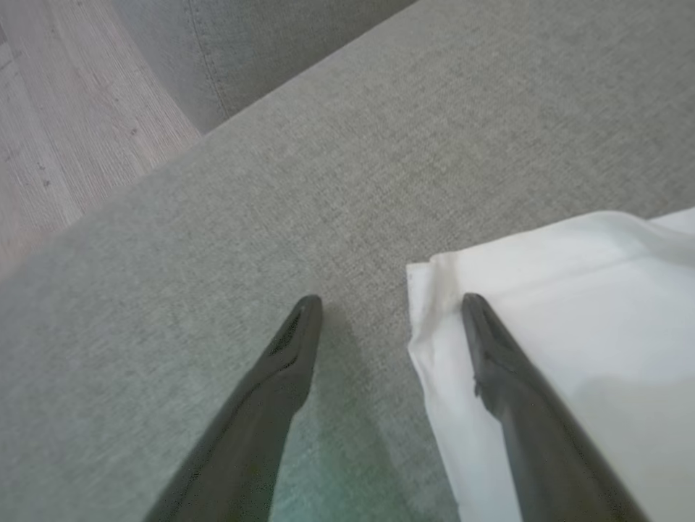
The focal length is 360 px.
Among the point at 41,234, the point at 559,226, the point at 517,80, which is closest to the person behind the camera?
the point at 559,226

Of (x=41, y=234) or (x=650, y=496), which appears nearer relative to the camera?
(x=650, y=496)

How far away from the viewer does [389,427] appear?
0.096m

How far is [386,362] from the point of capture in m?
0.102

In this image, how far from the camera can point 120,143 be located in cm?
60.4

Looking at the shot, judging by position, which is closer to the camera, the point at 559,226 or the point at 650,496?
the point at 650,496

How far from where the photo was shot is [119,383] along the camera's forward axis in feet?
0.386

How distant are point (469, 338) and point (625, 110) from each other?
0.323 feet

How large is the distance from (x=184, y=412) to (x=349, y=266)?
0.220 feet

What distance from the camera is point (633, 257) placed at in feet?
0.305

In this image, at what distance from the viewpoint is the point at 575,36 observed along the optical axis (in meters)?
0.125

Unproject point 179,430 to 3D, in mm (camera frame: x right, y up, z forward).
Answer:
(-50, -50, 108)

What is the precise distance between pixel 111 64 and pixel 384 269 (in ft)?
2.477

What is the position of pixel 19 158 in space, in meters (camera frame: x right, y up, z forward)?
(-0.539, 0.169, 0.629)

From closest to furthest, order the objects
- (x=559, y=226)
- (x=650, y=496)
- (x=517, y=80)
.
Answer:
(x=650, y=496), (x=559, y=226), (x=517, y=80)

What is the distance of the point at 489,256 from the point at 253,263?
0.250 feet

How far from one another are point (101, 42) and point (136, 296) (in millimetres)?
754

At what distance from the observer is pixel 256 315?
116mm

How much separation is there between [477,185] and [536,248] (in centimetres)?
2.8

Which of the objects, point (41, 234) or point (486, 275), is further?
point (41, 234)

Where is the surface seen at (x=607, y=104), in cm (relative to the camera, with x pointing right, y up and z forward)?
(9.0, 5.5, 11.3)

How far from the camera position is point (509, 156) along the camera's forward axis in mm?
114

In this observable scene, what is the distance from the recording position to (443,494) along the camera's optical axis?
0.088 meters
